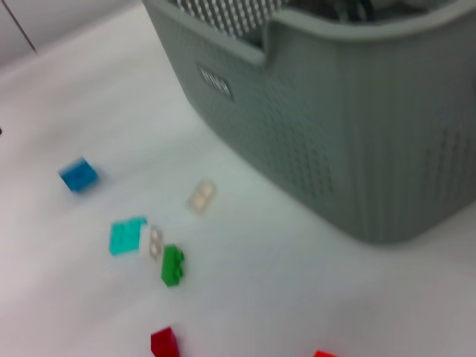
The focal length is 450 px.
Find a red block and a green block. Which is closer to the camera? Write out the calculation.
Red block: at (162, 340), depth ≈ 32.6 cm
Green block: at (172, 273), depth ≈ 36.5 cm
Compare the depths: 32.6 < 36.5
Closer to the camera: red block
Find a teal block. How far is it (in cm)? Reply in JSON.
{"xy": [124, 241], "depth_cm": 41.3}
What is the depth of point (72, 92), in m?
0.66
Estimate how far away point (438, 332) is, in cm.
29.1
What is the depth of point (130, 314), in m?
0.36
